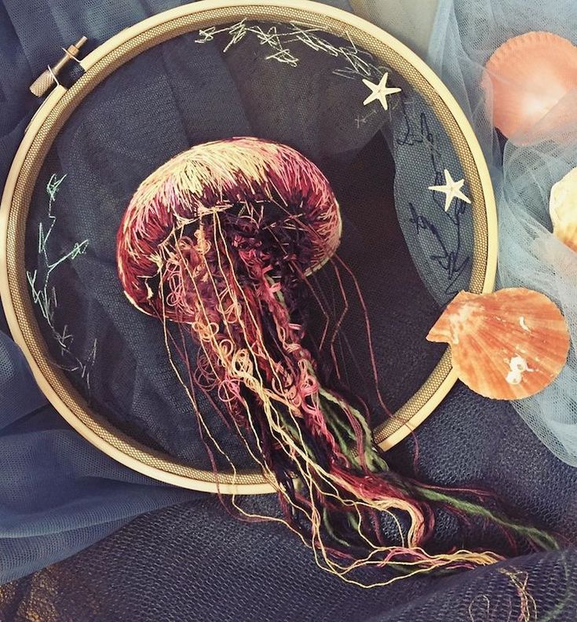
Operator: How far is the metal tightening screw @ (56, 69) from me, looking through this camera, in centimetres?
Robot: about 38.2 cm
Operator: What's the as-the-crow-flies distance from the metal tightening screw @ (56, 69) to the ridged seashell @ (504, 341), in centimetres?
Robot: about 20.8 cm
Operator: What's the depth to pixel (52, 438), in centimetres?
Robot: about 37.8 cm
Operator: How far is the ridged seashell @ (504, 341) from me, looking through this camera, in centimetres?
Robot: about 37.6 cm
Operator: camera to pixel (83, 388) distance pls
[centimetres]
Robot: about 38.9 cm
Operator: Let me know the depth of pixel (6, 141). [centimetres]
Robot: about 38.5 cm
Operator: please estimate depth for pixel (29, 241)
[centimetres]
Robot: about 38.2 cm
